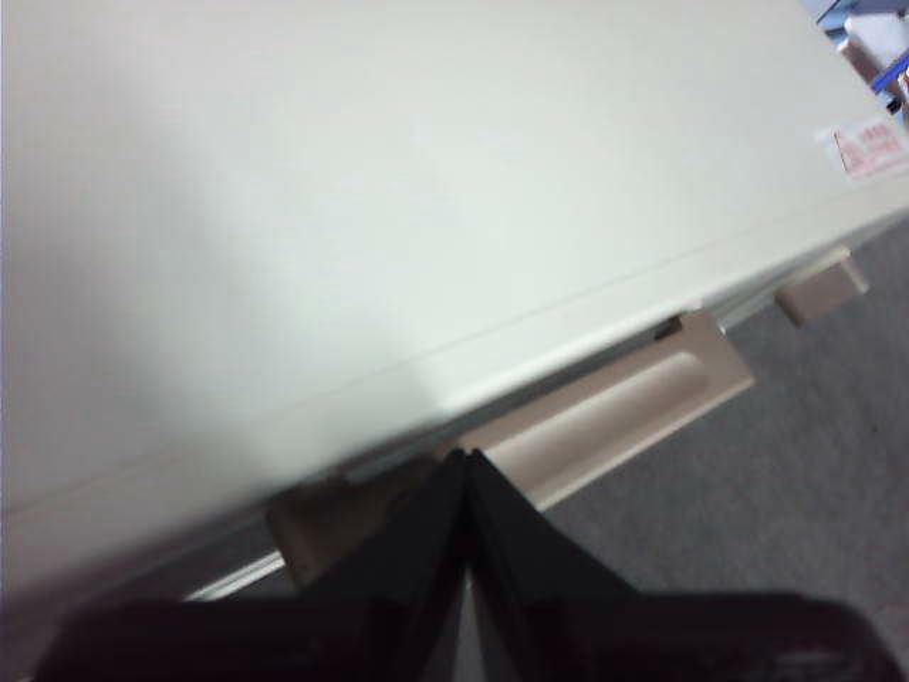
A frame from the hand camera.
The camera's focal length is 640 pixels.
Prompt: Distance between end-effector fingertips and the handle @ (x=595, y=419) in centimeters?
Response: approx. 4.9cm

